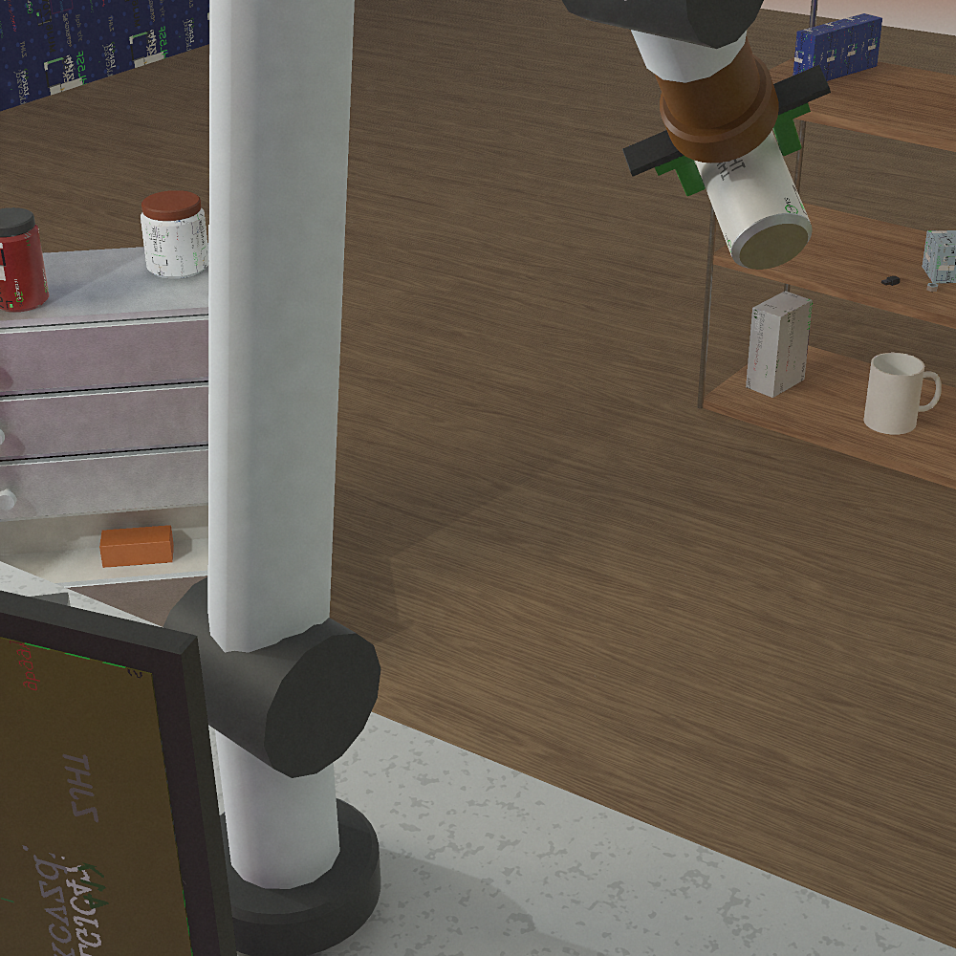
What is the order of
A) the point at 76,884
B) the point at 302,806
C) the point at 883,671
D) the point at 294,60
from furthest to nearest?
the point at 883,671 > the point at 302,806 > the point at 294,60 > the point at 76,884

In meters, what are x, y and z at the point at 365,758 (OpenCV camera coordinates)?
(-0.074, 0.185, 1.054)

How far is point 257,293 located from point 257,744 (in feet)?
0.77

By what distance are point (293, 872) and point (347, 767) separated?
15.0 centimetres

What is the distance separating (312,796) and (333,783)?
0.073 ft

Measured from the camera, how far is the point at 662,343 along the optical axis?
3.13 meters

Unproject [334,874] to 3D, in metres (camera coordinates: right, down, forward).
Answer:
(-0.082, 0.227, 0.916)

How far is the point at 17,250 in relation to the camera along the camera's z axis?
205.2 centimetres

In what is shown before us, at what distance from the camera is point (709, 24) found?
85.2cm

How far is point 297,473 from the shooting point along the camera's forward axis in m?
0.79

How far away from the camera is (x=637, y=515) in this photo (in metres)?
2.59

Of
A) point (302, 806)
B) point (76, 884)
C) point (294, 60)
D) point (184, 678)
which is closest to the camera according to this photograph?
point (184, 678)

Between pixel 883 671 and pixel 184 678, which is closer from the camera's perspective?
pixel 184 678

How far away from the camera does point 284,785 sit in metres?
0.87

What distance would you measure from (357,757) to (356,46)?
4148mm

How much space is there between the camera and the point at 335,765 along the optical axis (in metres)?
1.05

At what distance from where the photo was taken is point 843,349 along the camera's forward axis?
3096 millimetres

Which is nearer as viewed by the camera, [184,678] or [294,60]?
[184,678]

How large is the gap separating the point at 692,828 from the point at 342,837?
110.8 cm

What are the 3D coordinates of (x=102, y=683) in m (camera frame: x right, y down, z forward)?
(-0.093, 0.051, 0.399)

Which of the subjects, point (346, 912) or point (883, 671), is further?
point (883, 671)

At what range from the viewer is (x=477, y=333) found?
3.17 m

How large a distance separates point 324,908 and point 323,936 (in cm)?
1.8
